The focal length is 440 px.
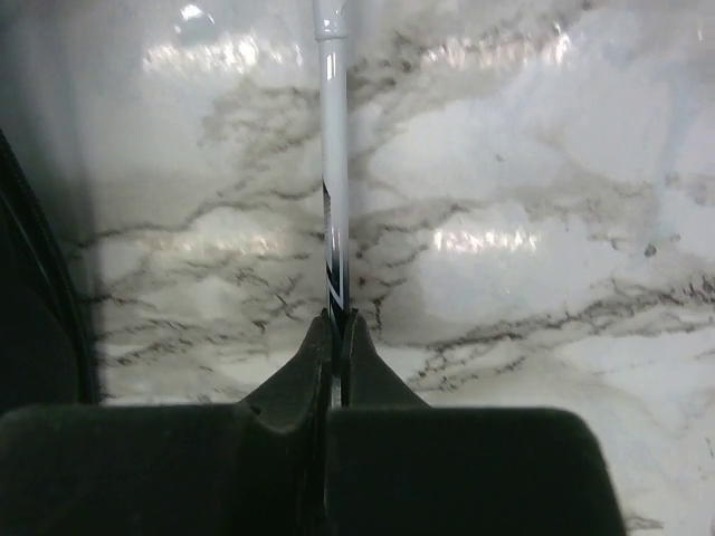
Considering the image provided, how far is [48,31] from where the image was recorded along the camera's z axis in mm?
114

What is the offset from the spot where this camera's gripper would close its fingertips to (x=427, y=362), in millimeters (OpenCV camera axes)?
(30, 14, 10)

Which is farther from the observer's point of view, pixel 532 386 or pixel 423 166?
pixel 532 386

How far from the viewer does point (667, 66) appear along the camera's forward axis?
117 millimetres

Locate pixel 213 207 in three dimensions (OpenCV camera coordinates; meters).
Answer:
(-0.045, -0.019, 0.134)

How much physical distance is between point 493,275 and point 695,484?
0.14m

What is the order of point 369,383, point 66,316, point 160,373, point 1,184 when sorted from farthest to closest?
1. point 160,373
2. point 66,316
3. point 1,184
4. point 369,383

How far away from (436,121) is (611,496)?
0.11 metres

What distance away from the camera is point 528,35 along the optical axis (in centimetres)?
11.4

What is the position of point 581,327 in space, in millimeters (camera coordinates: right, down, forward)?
(77, 20, 152)

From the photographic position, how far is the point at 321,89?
117 millimetres

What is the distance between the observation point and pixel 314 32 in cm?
11.2

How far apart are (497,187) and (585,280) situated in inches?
1.81

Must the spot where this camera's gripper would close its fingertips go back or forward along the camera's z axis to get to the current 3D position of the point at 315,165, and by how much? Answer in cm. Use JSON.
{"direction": "back", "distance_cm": 2.0}

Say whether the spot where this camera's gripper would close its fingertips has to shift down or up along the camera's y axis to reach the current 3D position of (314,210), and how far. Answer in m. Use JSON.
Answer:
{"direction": "up", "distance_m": 0.038}

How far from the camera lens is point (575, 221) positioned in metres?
0.14

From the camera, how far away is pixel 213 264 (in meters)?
0.14

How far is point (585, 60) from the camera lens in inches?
4.58

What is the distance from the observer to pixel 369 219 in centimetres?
13.6

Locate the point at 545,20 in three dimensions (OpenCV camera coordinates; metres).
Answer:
(0.048, -0.065, 0.112)

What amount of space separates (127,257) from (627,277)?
0.16 metres

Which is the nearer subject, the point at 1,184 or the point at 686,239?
the point at 1,184

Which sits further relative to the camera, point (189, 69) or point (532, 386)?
point (532, 386)

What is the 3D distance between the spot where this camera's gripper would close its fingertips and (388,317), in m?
0.02

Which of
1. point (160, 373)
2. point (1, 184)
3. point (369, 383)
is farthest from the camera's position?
point (160, 373)

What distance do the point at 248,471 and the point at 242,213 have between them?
10.4 cm

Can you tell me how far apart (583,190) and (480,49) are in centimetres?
5.2
